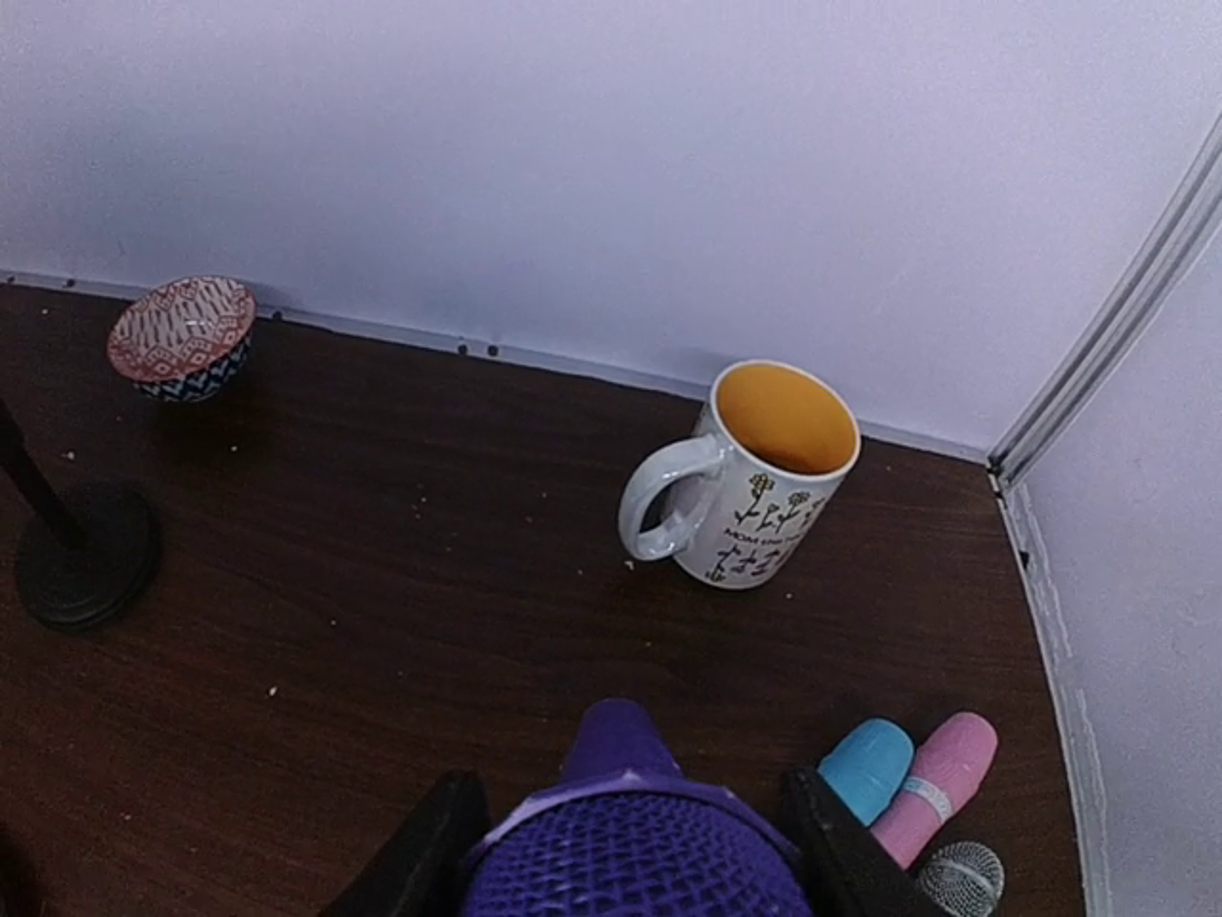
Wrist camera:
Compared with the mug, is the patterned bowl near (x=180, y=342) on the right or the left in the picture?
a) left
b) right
a
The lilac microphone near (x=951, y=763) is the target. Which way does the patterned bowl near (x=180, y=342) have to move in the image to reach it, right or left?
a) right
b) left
a
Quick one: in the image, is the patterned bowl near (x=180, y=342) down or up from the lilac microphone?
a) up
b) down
a
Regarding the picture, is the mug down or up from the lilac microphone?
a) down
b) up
b
